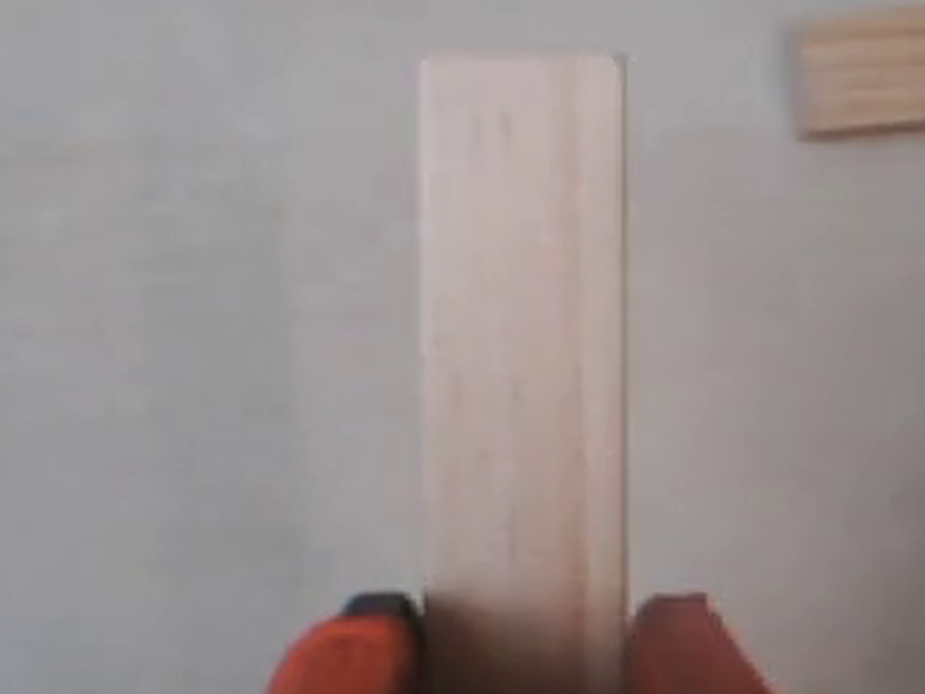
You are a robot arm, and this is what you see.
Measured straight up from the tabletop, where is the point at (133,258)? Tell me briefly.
It's 0.0 centimetres up.
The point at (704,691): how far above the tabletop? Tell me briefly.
Its height is 11.1 centimetres.
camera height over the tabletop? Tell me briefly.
The camera is at 20.8 centimetres.
